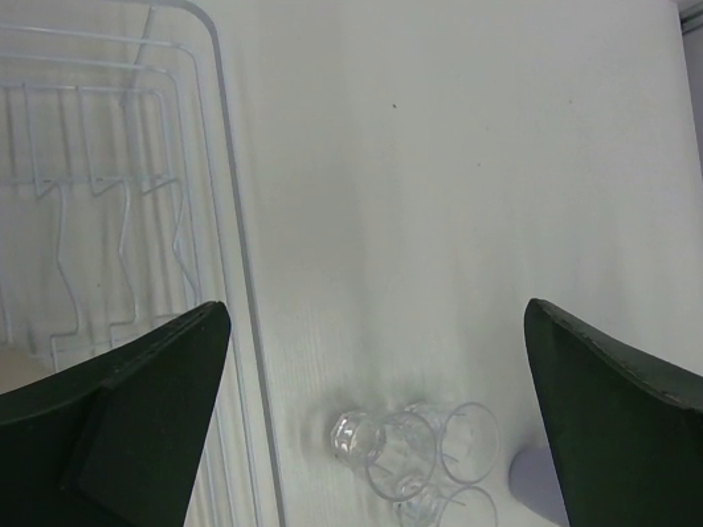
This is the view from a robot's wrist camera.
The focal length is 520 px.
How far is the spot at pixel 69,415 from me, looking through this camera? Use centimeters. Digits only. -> 7.9
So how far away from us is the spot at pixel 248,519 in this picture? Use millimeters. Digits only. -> 395
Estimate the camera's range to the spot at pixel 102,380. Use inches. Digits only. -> 3.6
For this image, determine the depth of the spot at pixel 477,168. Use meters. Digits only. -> 0.539
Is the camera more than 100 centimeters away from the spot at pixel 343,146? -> No.
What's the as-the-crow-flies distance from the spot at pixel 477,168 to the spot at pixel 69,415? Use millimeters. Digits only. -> 507
